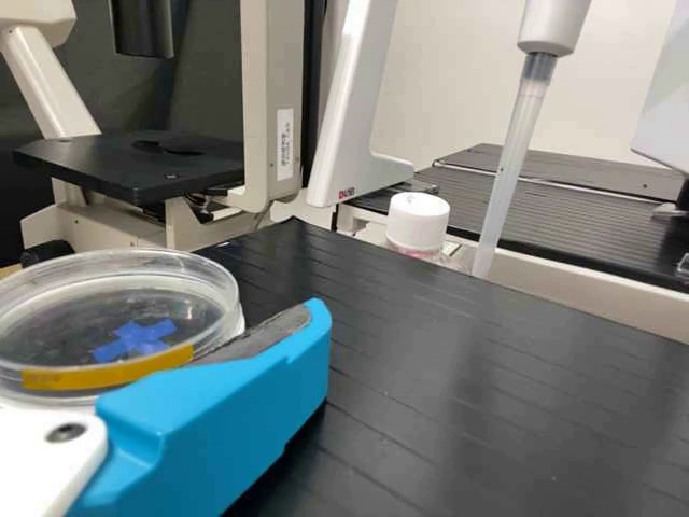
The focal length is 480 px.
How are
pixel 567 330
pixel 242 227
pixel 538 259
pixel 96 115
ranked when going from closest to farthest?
pixel 567 330 → pixel 538 259 → pixel 242 227 → pixel 96 115

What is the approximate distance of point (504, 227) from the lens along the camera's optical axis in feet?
1.244

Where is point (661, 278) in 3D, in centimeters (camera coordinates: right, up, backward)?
(19.7, -1.3, -30.3)

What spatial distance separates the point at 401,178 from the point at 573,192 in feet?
0.621

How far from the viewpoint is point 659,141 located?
0.443 meters

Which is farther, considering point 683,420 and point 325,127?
point 325,127

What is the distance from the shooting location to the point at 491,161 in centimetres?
64.6

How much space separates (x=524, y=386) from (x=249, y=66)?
25.3 cm

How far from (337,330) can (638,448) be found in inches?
4.71

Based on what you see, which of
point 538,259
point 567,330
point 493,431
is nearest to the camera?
point 493,431

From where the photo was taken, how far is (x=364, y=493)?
0.137 meters

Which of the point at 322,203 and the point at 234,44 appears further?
the point at 234,44

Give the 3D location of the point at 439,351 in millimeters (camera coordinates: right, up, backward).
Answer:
(41, -40, -208)

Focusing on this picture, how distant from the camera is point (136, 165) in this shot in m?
0.392

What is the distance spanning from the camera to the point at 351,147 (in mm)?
376

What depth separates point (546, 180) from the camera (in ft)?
1.805

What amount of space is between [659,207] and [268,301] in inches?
15.59

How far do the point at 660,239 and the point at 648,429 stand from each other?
0.252 meters

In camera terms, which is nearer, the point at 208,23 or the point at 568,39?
the point at 568,39

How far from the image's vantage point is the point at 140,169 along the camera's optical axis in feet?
1.237

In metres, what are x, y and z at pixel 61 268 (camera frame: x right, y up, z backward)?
(-0.118, -0.005, -0.205)

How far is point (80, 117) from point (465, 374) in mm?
485

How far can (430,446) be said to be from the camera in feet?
0.510
